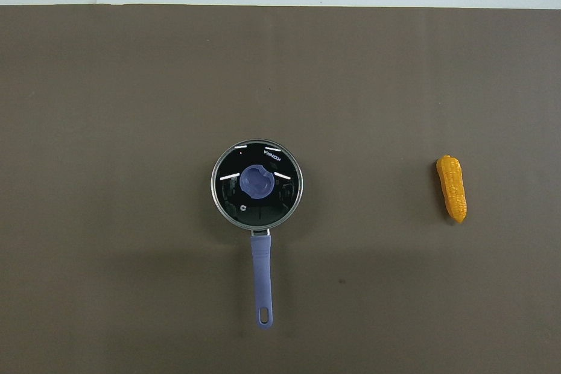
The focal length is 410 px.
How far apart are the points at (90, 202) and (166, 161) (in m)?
0.176
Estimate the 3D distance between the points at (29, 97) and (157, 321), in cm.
54.8
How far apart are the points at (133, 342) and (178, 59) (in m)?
0.599
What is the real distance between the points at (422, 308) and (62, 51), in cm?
94.5
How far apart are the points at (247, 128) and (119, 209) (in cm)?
31.8
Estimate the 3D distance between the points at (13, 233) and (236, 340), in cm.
50.6
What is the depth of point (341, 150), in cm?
88.7
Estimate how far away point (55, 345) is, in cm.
81.5
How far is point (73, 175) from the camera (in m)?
0.861
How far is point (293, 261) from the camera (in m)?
0.853
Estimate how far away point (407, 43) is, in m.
0.926
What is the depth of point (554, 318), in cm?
84.6
